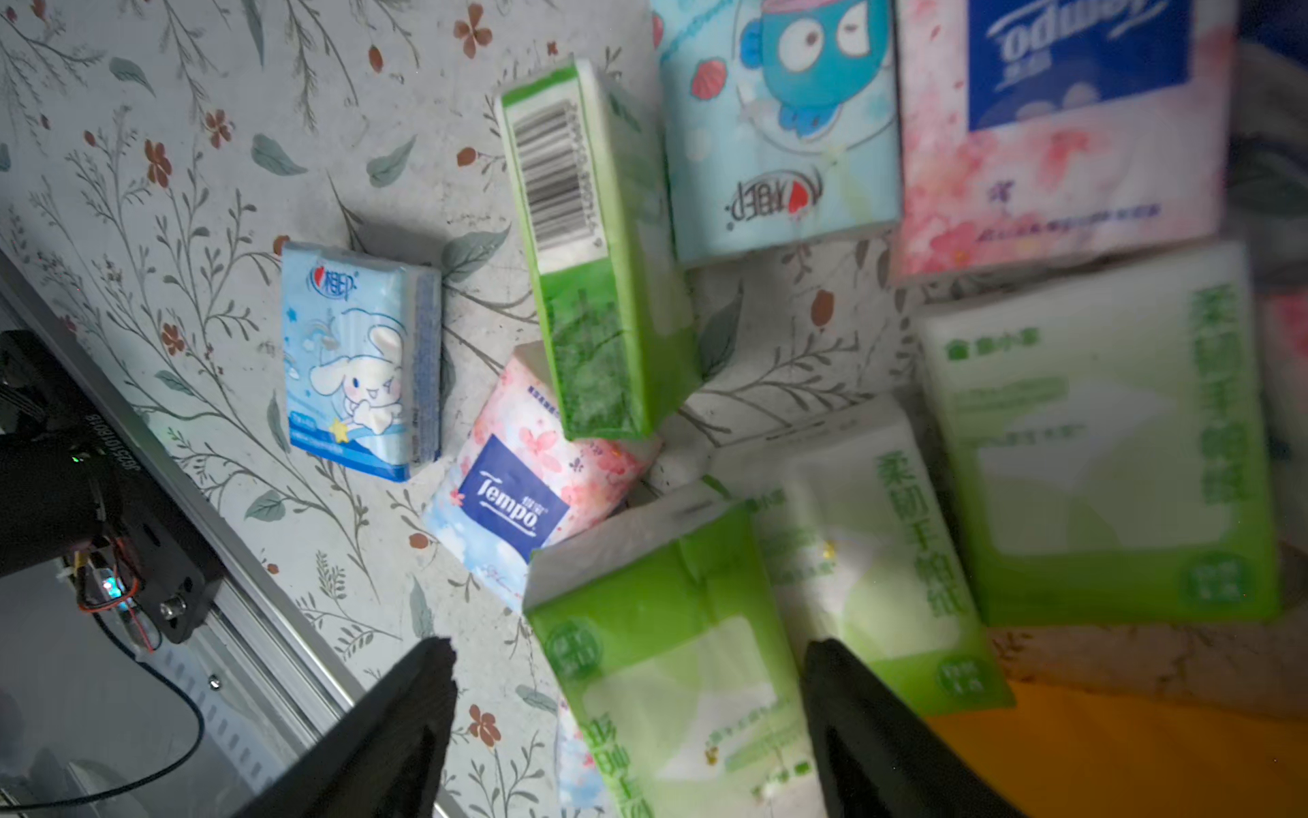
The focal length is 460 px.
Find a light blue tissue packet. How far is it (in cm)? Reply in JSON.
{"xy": [361, 319], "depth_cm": 15.6}
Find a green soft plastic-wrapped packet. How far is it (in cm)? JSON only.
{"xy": [1097, 376], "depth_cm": 9.4}
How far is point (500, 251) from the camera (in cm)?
16.8
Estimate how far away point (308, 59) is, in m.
0.180
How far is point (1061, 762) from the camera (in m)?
0.111
